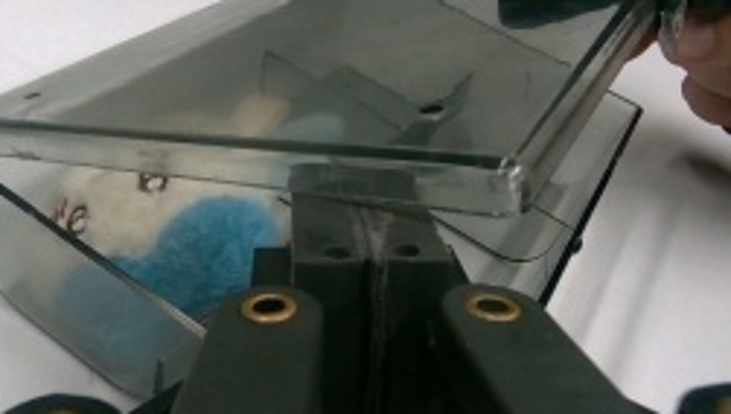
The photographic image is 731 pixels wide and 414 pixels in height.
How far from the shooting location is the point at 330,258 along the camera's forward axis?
0.279 ft

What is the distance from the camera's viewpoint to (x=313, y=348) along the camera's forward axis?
69mm

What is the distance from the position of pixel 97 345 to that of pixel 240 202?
0.047 m

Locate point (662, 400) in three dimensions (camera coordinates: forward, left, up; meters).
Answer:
(0.202, -0.093, -0.061)

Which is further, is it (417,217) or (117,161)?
(117,161)

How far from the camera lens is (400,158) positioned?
10.0 centimetres

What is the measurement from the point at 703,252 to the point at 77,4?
282 mm

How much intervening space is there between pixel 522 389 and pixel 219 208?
95 millimetres

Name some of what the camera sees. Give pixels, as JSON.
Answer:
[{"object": "lid", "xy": [307, 91]}]

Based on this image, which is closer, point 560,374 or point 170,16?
point 560,374

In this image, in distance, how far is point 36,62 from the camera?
23.1cm

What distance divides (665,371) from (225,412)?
0.193m

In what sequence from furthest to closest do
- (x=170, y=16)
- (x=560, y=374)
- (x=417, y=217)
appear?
(x=170, y=16)
(x=417, y=217)
(x=560, y=374)

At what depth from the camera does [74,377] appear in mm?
148

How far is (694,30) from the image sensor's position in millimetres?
232

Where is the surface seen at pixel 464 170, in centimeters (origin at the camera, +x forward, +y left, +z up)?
(9.7, -1.5, 0.5)

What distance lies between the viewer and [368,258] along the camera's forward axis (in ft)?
0.282

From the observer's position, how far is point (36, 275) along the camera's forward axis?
138 millimetres
